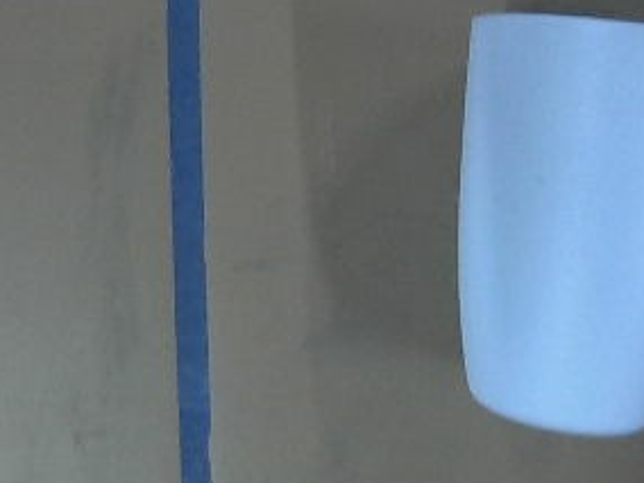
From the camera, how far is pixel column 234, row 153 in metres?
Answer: I'd say 0.322 metres.
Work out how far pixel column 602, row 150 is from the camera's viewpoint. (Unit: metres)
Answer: 0.253 metres from the camera.
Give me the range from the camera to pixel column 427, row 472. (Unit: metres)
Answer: Roughly 0.329 metres.
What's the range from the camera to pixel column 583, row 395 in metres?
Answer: About 0.268 metres from the camera.
